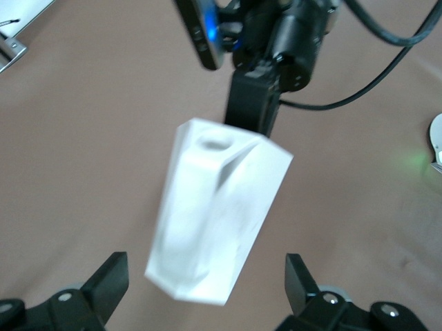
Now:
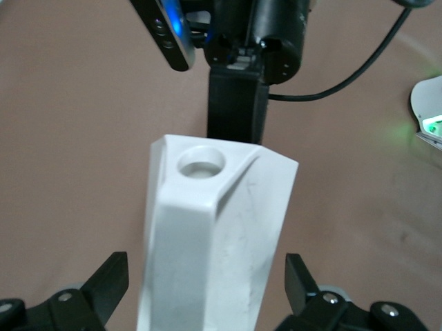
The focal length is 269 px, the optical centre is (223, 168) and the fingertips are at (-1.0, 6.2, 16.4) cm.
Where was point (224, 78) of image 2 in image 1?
[243, 81]
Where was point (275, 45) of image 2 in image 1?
[289, 60]
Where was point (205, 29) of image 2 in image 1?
[236, 37]
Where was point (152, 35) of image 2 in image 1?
[189, 38]
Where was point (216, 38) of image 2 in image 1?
[242, 48]
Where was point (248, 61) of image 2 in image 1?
[265, 70]
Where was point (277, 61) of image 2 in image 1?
[290, 73]
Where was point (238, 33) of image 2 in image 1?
[261, 46]
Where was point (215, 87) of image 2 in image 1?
[235, 88]
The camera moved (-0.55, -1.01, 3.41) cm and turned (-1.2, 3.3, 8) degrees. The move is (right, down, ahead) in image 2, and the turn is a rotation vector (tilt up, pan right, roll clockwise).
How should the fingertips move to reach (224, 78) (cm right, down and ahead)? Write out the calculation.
In image 1: (243, 81)
Lens distortion: small
Corrected for the turn = (243, 81) rotated by (1.2, -3.3, -8) degrees = (215, 74)
Parallax in x = 215 - 224 = -9 px, too small to triangulate
Depth by eye ≈ 19.4 cm
Right of the camera = (x - centre x) × depth / focal length = (224 - 223) × 19.4 / 269 = 0.1 cm
Down from the camera = (y - centre y) × depth / focal length = (78 - 168) × 19.4 / 269 = -6.5 cm
Offset = (right, down, depth) - fingertips = (0.1, -6.5, 19.4) - (-1.0, 6.2, 16.4) = (1.1, -12.7, 3.0) cm
Would the fingertips close on that exact spot? no
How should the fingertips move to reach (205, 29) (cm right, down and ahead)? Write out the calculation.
In image 1: (236, 37)
Lens distortion: small
Corrected for the turn = (236, 37) rotated by (1.2, -3.3, -8) degrees = (202, 30)
Parallax in x = 202 - 205 = -3 px, too small to triangulate
Depth by eye ≈ 20.8 cm
Right of the camera ≈ -1.4 cm
Down from the camera ≈ -10.9 cm
Offset = (right, down, depth) - fingertips = (-1.4, -10.9, 20.8) - (-1.0, 6.2, 16.4) = (-0.4, -17.1, 4.4) cm
Would the fingertips close on that exact spot? no
